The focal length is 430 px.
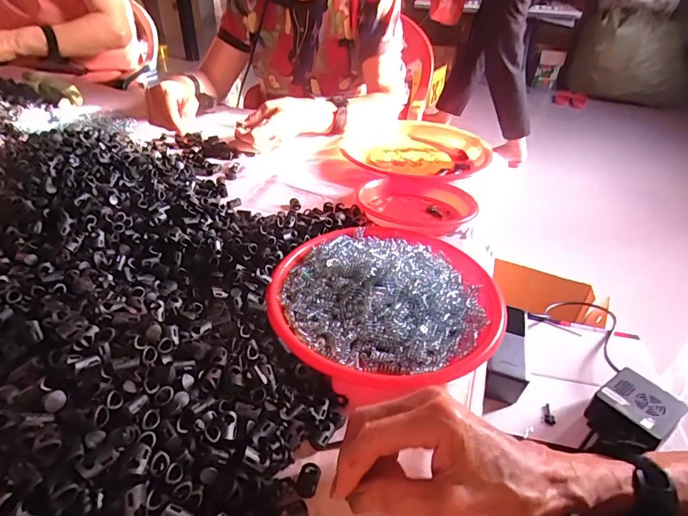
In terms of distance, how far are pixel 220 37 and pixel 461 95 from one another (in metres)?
1.682

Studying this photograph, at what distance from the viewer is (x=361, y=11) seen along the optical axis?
2.876 ft

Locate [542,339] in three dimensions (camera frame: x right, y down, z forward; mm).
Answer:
(298, 122, 640)

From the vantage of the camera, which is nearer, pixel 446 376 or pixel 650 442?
pixel 446 376

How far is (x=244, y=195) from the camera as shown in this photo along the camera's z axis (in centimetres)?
63.7

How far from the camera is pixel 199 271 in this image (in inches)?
17.56

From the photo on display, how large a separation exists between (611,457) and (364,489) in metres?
0.176

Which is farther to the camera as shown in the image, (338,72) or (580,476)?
(338,72)

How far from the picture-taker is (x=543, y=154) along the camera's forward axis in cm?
226.0

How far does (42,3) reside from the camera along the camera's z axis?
3.601 ft

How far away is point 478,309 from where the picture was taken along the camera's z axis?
1.372ft

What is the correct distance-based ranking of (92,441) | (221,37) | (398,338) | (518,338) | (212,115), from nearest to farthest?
(92,441), (398,338), (518,338), (212,115), (221,37)

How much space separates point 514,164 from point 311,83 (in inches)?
58.43

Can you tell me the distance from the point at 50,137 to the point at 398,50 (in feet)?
2.373

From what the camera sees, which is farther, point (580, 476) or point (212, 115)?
point (212, 115)

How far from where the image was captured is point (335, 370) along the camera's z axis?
34.6 cm

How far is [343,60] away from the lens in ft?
2.992

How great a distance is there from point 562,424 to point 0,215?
27.56 inches

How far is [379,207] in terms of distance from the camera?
60.8 cm

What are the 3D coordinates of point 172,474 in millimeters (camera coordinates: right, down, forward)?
(-103, 131, 258)

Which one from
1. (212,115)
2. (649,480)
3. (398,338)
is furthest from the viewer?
(212,115)

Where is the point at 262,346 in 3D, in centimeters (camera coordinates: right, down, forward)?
(-7.0, 7.6, 36.6)

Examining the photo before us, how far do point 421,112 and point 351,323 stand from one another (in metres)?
0.835
